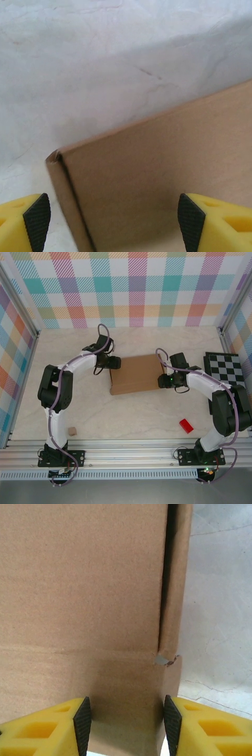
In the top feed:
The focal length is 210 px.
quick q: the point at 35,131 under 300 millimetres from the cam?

Yes.

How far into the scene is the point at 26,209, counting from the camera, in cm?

7.1 centimetres.

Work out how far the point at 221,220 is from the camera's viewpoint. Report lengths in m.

0.067 metres.

